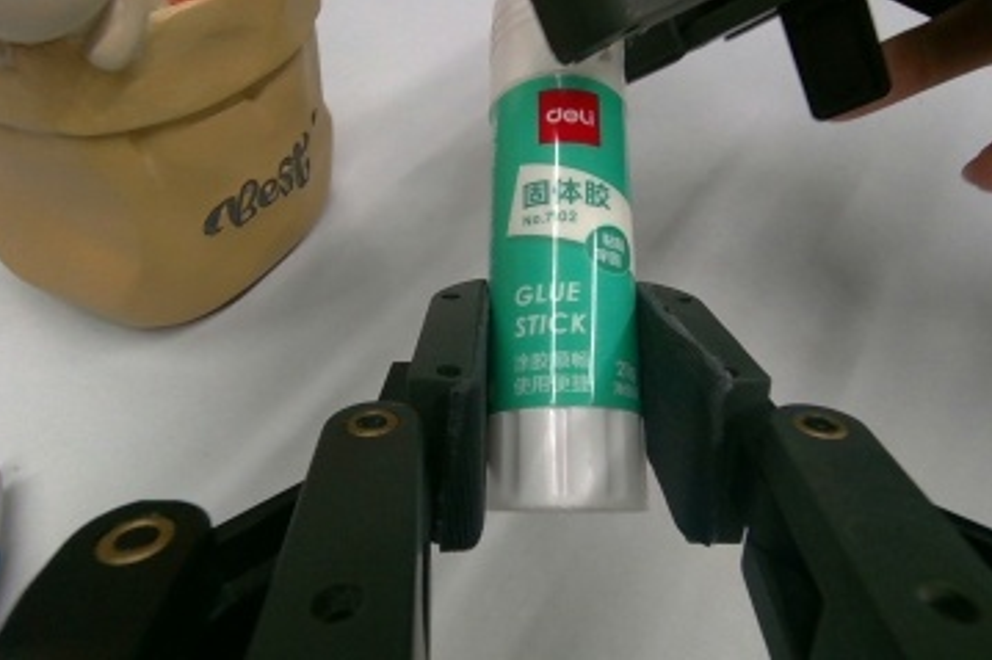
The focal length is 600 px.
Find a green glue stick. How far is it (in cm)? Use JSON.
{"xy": [565, 448], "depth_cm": 8.1}
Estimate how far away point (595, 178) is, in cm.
8.8
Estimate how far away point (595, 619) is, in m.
0.136
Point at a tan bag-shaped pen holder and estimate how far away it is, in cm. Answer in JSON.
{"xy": [142, 172], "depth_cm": 11.2}
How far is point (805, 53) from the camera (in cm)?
14.4
